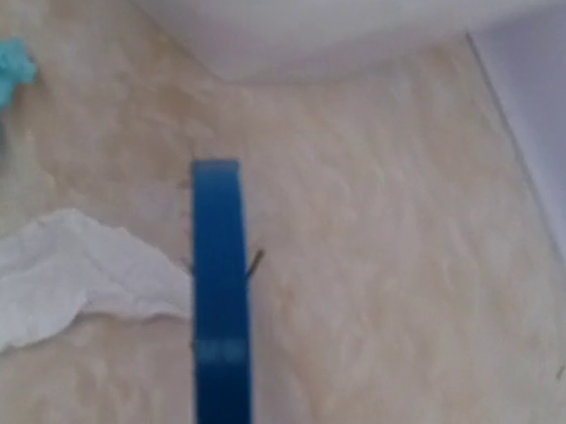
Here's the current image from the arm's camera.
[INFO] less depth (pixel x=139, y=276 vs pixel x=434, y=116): pixel x=139, y=276
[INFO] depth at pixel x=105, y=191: 0.257 m
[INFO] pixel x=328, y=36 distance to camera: 0.272 m
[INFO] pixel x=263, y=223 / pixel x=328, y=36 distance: 0.073 m
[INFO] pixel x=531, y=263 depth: 0.433 m
